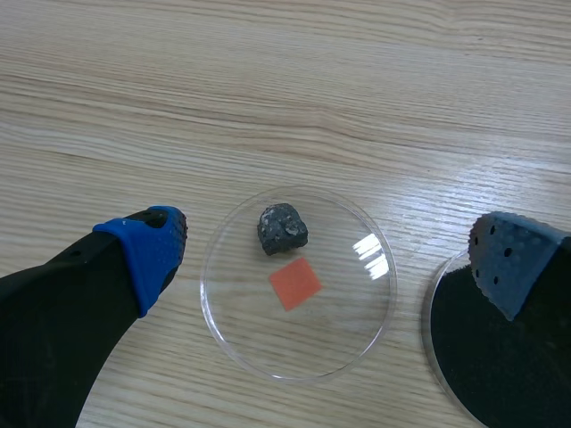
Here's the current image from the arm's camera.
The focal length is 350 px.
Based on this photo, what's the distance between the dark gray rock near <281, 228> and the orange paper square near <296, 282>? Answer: around 2.7 cm
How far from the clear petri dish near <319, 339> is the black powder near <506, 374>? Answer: around 8.2 cm
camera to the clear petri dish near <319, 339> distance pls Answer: around 16.3 cm
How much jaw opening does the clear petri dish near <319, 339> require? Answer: around 9.6 cm
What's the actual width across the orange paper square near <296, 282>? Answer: around 2.0 cm
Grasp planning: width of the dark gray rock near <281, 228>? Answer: around 2.3 cm
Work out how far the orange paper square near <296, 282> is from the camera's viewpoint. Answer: around 17.1 cm
